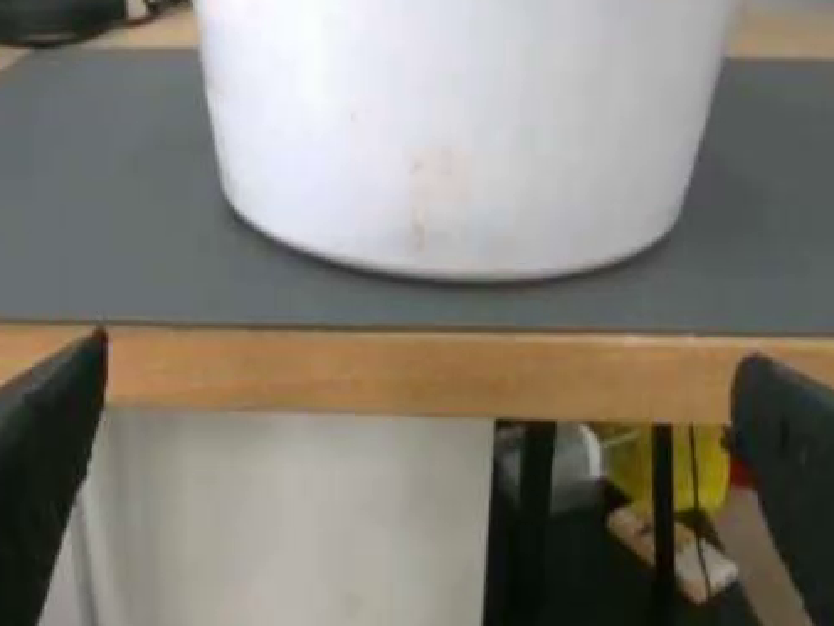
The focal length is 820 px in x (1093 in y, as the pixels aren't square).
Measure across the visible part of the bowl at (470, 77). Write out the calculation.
Real span ~ 18.5 cm
Edge pixels: (204, 77), (717, 77)
Span in the image = 717 - 204 = 513 px
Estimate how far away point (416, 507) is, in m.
1.10
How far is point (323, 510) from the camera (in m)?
1.11
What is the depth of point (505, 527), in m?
1.30
